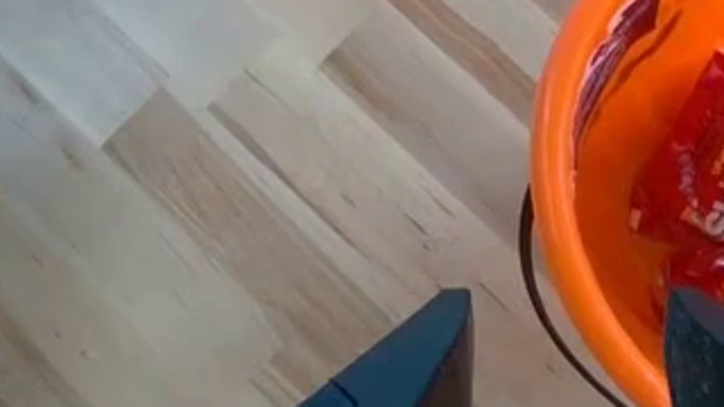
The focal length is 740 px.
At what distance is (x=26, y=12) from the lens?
0.36 m

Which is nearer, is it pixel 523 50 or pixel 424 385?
pixel 424 385

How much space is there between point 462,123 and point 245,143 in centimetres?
9.6

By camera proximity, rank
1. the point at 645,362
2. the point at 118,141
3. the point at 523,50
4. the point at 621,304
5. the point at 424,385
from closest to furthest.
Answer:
the point at 424,385 → the point at 645,362 → the point at 621,304 → the point at 523,50 → the point at 118,141

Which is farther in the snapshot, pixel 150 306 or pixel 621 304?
pixel 150 306

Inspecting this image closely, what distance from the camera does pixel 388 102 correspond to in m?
0.33

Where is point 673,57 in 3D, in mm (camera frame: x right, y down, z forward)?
(121, -57, 269)

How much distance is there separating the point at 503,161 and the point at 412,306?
2.92 inches

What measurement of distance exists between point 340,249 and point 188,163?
0.251ft

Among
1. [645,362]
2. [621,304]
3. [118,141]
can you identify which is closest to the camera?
[645,362]

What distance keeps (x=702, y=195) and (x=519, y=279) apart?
0.09 m

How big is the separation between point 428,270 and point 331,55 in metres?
0.10

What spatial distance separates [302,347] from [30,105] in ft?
0.53

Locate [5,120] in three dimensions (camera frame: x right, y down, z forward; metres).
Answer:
(-0.152, -0.036, 0.355)

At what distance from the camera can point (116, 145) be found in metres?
0.35

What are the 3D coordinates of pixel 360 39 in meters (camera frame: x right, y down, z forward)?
(0.001, -0.073, 0.333)

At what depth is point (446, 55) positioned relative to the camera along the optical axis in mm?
325

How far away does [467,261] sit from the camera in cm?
31.6

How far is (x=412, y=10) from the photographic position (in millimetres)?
330

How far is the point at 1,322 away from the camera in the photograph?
0.35 m

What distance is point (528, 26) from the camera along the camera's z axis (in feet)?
1.05

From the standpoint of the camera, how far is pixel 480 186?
318mm

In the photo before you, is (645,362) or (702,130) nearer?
(645,362)
